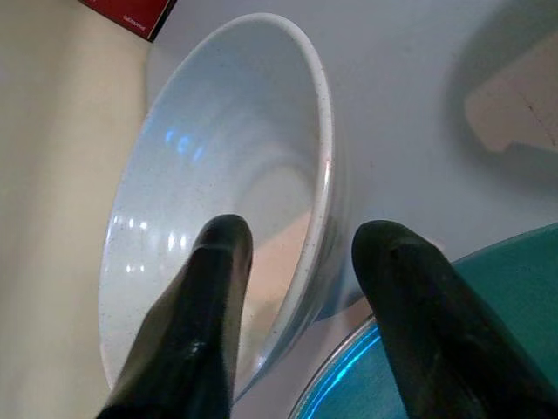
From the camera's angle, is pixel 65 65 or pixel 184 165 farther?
pixel 65 65

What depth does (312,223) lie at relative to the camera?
0.306 feet

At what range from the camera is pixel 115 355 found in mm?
167

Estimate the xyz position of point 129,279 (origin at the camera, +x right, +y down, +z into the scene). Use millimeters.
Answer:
(-81, 40, 190)

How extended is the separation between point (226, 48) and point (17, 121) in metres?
0.272

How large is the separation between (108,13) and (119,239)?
0.444m

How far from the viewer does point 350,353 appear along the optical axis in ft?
0.342

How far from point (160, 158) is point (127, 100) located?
29.1 centimetres

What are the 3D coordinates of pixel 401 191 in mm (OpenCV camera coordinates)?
(49, -5, 142)

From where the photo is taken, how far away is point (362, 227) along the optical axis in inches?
3.75

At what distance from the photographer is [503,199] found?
112mm

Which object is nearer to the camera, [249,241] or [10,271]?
[249,241]

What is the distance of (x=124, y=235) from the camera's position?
19.2cm

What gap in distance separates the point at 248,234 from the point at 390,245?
0.119 feet

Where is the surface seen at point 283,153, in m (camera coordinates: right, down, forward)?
(0.002, -0.027, 0.187)

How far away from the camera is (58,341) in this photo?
0.813 feet

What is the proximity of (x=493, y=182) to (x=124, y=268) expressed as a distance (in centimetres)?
17.5

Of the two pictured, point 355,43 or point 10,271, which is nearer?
point 355,43

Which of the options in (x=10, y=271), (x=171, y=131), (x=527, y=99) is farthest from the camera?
(x=10, y=271)

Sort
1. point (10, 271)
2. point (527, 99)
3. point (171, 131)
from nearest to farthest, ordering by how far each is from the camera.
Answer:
point (527, 99), point (171, 131), point (10, 271)

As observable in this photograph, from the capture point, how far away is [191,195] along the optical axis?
20.1cm

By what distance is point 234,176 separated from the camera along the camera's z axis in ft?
0.662

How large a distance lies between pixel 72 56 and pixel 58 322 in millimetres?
322
